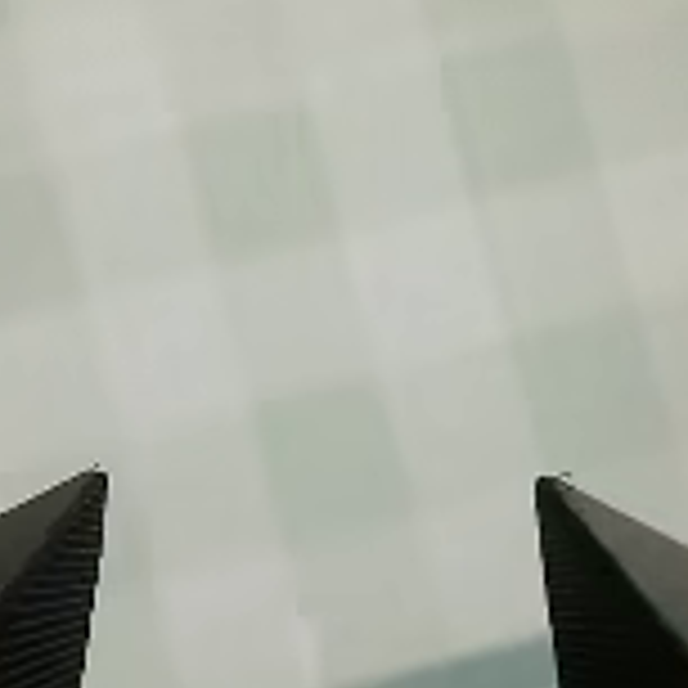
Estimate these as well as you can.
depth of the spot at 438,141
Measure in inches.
The camera is 12.0 in from the spot at 438,141.
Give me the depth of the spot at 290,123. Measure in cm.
30.6 cm or so.
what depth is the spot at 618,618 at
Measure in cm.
9.4 cm or so.
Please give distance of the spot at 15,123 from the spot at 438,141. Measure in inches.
Around 4.7 in.
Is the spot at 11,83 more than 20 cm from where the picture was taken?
Yes.
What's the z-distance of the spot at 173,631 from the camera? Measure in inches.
Its depth is about 11.9 in.
